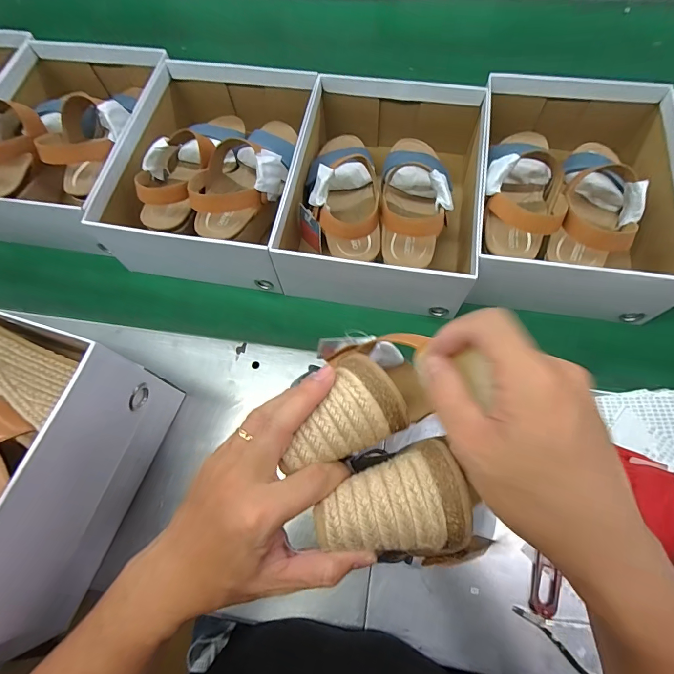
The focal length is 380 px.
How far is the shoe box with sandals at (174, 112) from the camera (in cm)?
54.0
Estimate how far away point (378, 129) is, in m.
0.454
